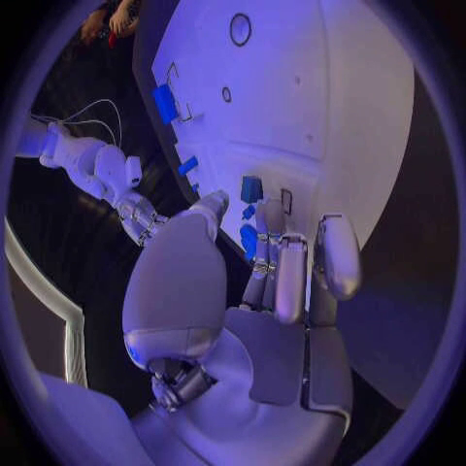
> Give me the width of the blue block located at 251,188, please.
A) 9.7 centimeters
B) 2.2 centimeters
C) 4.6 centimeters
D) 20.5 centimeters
B) 2.2 centimeters
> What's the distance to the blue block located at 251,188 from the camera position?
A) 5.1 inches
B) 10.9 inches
A) 5.1 inches
